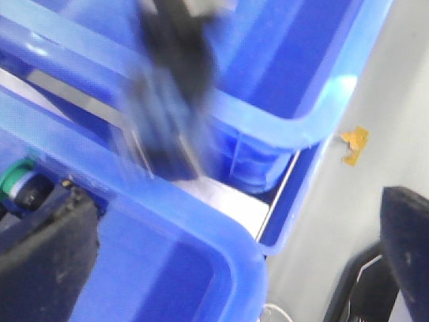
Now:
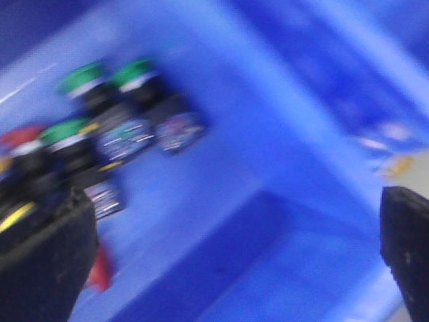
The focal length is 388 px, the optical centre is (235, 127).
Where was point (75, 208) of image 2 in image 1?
on the gripper
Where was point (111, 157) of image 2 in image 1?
hidden
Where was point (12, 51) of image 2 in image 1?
out of view
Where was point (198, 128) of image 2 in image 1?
hidden
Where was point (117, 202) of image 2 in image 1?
hidden
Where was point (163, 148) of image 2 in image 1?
hidden
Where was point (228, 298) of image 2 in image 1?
out of view
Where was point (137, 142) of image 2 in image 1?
hidden
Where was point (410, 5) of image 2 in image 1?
[259, 14]
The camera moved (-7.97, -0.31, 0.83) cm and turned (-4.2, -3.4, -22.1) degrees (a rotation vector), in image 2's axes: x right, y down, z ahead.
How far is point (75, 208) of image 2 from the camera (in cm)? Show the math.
Same point in image 1: it moves with the camera, so can't triangulate
Estimated depth ≈ 8.9 cm
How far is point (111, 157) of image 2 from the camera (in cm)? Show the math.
Same point in image 1: hidden, so can't triangulate
Estimated depth ≈ 29.5 cm
